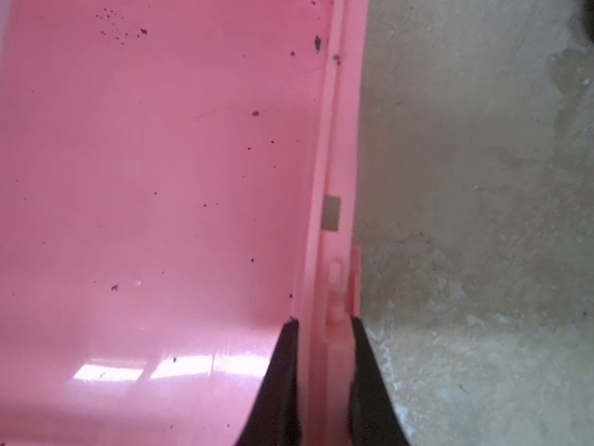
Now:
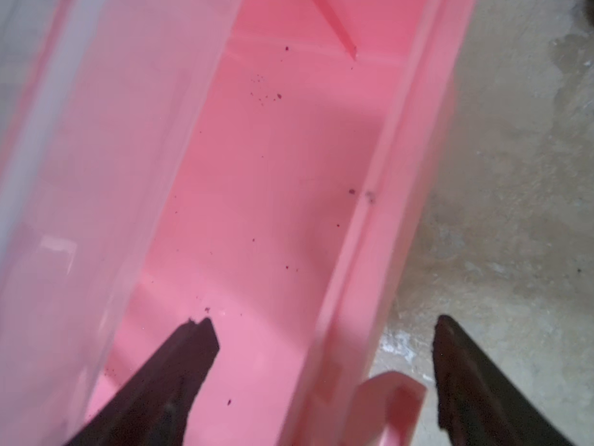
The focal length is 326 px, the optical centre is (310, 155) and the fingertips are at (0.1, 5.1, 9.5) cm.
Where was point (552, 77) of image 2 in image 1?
[552, 98]
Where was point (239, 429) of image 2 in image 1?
out of view
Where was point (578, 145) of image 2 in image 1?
[579, 174]
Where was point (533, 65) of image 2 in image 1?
[531, 84]
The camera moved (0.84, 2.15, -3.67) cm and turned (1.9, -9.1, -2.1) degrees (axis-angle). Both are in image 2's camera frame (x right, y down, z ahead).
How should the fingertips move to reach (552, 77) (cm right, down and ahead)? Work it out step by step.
Match in image 1: (552, 98)
Lens distortion: small
With the camera's turn undone = (552, 98) rotated by (-1.9, 9.1, 2.1) degrees = (644, 113)
Disparity in x = 644 − 552 = 92 px
Pixels from centre = 644 − 310 = 334 px
Depth = (focal length × move right − pixels from centre × move ahead) ÷ disparity = (326 × 0.84 − 334 × (-3.67)) ÷ 92 = (273.84 − (-1225.78)) ÷ 92 = 1499.62 ÷ 92 = 16.3 cm
Right of the camera ≈ 12.2 cm
Down from the camera ≈ -3.6 cm
From the fingertips = (right, down, depth) − fingertips = (12.2, -3.6, 16.3) − (0.1, 5.1, 9.5) = (12.1, -8.7, 6.8) cm
Between the fingers? no
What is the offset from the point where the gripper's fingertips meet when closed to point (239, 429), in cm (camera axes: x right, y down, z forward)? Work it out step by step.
Match in image 1: out of view, so can't triangulate
Depth ≈ 16.8 cm
Right of the camera ≈ -3.7 cm
Down from the camera ≈ 13.2 cm
From the fingertips = (right, down, depth) − fingertips = (-3.7, 13.2, 16.8) − (0.1, 5.1, 9.5) = (-3.8, 8.1, 7.3) cm
Between the fingers? no
